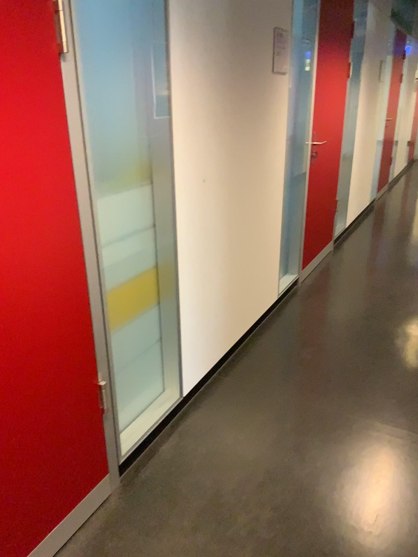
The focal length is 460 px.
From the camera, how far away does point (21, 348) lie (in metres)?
1.25

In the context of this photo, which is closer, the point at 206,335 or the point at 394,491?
the point at 394,491

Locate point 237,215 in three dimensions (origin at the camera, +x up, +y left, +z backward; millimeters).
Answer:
(290, -148, -2352)

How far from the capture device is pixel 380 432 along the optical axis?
6.60 feet

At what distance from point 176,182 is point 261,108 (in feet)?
2.80

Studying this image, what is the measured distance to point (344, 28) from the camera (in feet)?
11.9

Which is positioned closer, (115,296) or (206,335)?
(115,296)

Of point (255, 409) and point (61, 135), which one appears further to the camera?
point (255, 409)

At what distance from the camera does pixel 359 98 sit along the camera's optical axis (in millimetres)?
4473

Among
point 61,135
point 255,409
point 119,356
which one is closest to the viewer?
point 61,135

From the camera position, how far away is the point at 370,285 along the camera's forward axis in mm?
3545

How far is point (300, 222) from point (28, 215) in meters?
2.43

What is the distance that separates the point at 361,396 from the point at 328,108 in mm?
2293

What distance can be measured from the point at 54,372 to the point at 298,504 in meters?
1.00

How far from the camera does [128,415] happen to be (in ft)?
6.30

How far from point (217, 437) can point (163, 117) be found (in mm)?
1343

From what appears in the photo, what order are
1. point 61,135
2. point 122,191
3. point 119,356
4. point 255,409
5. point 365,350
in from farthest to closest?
point 365,350, point 255,409, point 119,356, point 122,191, point 61,135

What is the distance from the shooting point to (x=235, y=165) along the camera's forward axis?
7.33 ft

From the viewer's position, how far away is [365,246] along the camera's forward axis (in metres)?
4.43

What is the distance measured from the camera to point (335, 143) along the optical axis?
3.89m

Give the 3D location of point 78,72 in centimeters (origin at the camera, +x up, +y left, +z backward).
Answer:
(55, 35, -126)

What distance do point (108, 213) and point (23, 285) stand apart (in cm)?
50

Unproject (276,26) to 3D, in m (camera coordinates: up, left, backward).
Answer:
(1.27, -0.35, -2.38)
